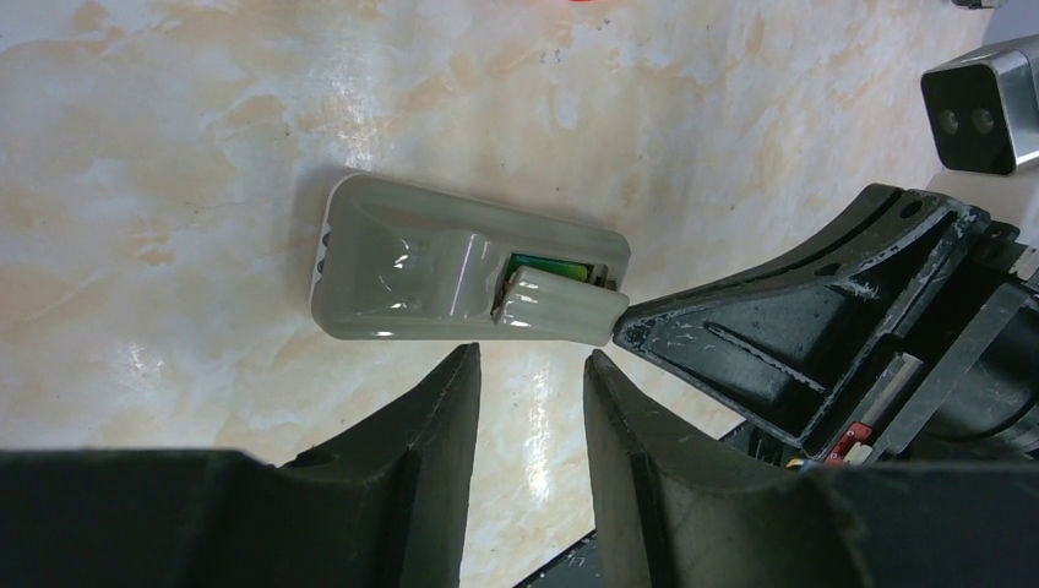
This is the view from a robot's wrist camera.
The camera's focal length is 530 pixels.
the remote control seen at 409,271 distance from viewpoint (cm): 15.8
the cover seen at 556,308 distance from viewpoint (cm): 19.4
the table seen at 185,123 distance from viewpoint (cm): 12.9
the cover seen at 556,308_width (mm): 22
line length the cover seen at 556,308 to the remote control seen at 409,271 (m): 0.059
